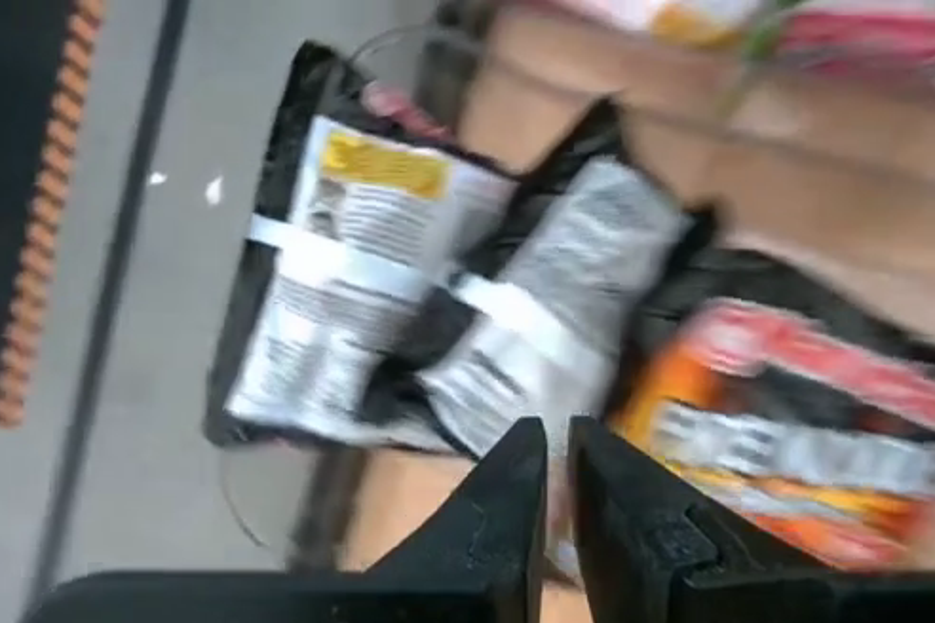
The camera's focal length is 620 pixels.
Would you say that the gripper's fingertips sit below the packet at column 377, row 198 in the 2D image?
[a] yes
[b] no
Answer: a
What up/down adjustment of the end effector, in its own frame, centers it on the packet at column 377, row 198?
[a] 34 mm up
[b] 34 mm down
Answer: a
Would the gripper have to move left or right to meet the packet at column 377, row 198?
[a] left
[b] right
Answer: a
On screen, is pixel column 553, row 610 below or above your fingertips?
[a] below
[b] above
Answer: a
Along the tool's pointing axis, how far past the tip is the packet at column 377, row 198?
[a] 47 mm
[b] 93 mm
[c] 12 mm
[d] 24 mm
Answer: b
